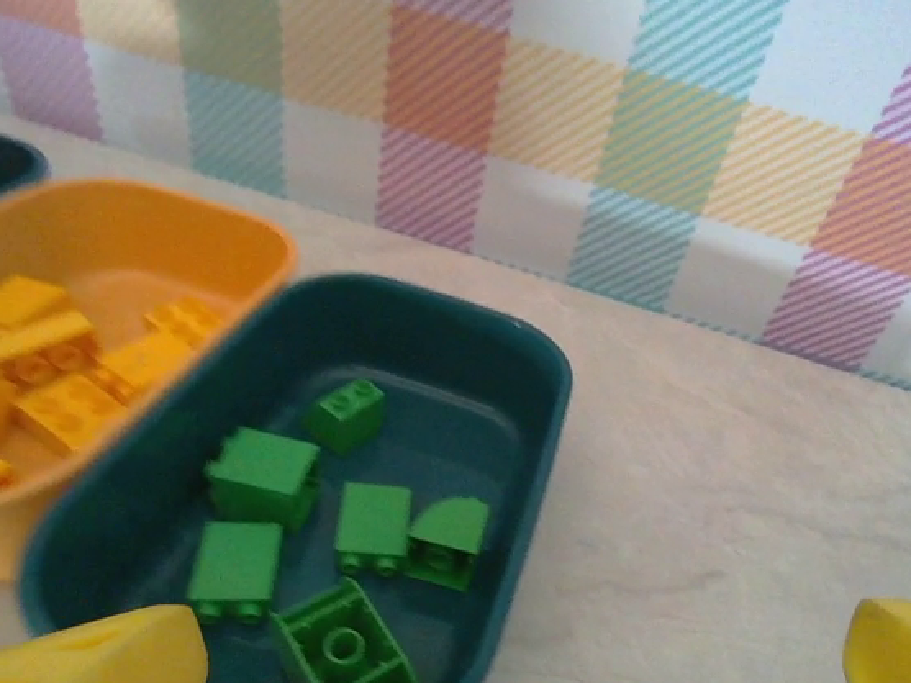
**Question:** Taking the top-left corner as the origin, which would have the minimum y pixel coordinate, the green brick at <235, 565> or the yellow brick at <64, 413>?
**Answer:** The yellow brick

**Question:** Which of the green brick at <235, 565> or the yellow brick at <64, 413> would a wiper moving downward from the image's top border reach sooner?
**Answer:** The yellow brick

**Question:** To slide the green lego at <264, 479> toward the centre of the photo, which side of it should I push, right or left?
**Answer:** Left

